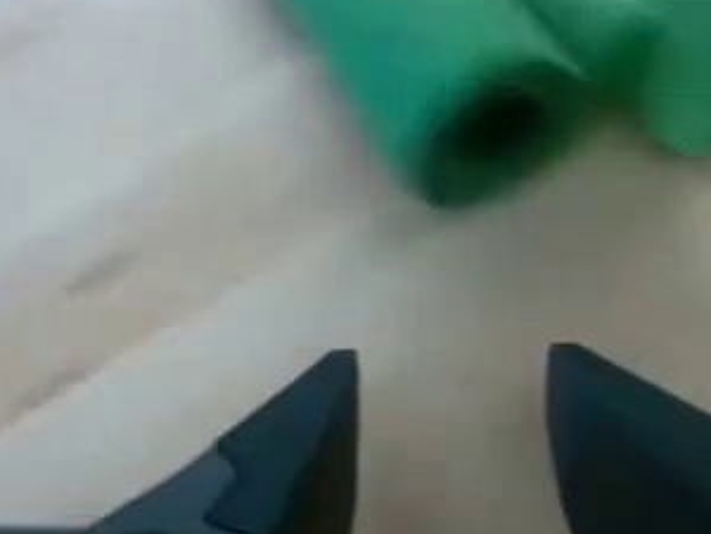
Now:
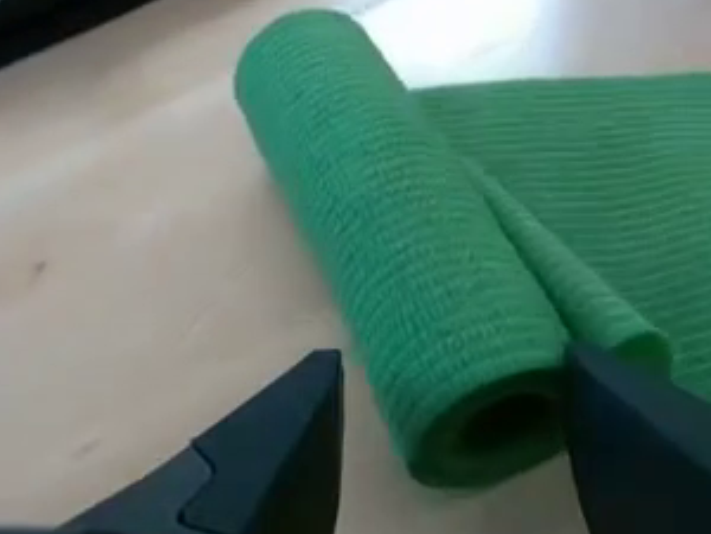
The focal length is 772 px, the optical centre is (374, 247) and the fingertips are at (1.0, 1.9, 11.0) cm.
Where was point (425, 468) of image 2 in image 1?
[423, 184]
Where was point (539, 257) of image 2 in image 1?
out of view
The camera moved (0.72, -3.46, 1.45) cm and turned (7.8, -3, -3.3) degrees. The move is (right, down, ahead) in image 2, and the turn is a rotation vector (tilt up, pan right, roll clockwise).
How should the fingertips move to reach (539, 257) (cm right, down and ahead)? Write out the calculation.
In image 1: out of view, so can't triangulate
Estimated depth ≈ 12.8 cm
Right of the camera = (x − centre x) × depth ÷ focal length = (539 − 374) × 12.8 ÷ 772 = 2.7 cm
Down from the camera = (y − centre y) × depth ÷ focal length = (257 − 247) × 12.8 ÷ 772 = 0.2 cm
Offset = (right, down, depth) − fingertips = (2.7, 0.2, 12.8) − (1.0, 1.9, 11.0) = (1.7, -1.7, 1.8) cm
Between the fingers? no
